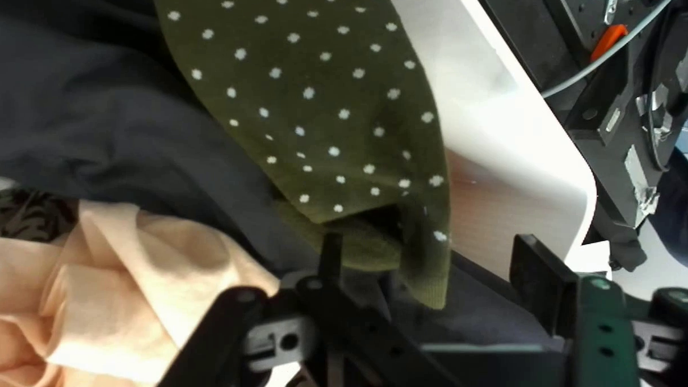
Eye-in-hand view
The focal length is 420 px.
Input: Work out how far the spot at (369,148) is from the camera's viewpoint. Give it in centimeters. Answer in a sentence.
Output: I'd estimate 14.6 cm.
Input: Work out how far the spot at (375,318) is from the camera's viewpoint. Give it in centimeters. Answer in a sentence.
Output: I'd estimate 9.7 cm.
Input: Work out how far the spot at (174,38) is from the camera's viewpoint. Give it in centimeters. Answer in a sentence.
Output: I'd estimate 15.1 cm.
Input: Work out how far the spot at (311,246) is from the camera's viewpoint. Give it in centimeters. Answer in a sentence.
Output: I'd estimate 20.0 cm.
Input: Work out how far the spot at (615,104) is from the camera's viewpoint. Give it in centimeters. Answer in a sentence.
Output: I'd estimate 27.5 cm.
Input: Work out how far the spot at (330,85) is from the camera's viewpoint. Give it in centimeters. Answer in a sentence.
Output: I'd estimate 14.3 cm.
